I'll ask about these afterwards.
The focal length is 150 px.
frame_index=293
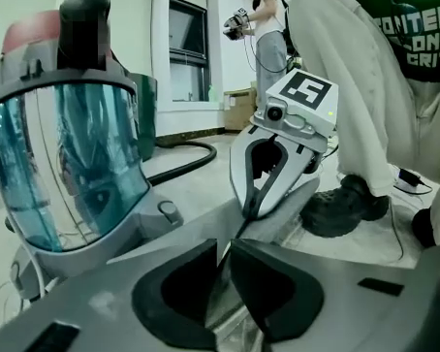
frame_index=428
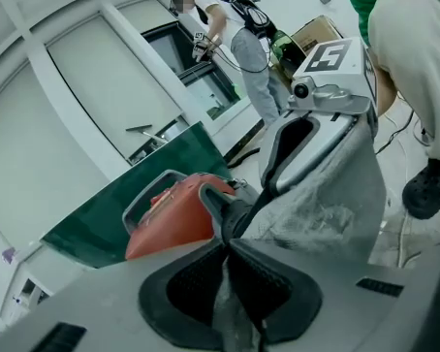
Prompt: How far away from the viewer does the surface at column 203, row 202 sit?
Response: 6.1 inches.

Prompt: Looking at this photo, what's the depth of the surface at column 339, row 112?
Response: 4.6 inches.

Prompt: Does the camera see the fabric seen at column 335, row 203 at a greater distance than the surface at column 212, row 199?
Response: No.

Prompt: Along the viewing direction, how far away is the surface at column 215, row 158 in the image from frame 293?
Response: 34.8 inches.

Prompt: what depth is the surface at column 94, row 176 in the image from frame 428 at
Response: 44.8 inches.

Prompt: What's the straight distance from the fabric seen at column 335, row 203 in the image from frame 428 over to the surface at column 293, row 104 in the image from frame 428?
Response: 5.3 inches.

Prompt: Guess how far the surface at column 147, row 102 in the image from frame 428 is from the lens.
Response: 53.4 inches.

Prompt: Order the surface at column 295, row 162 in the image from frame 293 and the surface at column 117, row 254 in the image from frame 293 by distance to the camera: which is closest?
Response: The surface at column 295, row 162 in the image from frame 293.

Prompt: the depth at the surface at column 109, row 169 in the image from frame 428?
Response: 43.0 inches.

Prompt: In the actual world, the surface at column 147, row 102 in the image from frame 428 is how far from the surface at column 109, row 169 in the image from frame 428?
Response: 31.3 inches.

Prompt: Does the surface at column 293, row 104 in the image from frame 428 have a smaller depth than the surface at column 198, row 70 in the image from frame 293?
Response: Yes.

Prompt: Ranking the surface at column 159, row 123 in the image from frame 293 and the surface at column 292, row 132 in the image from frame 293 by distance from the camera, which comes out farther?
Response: The surface at column 159, row 123 in the image from frame 293.

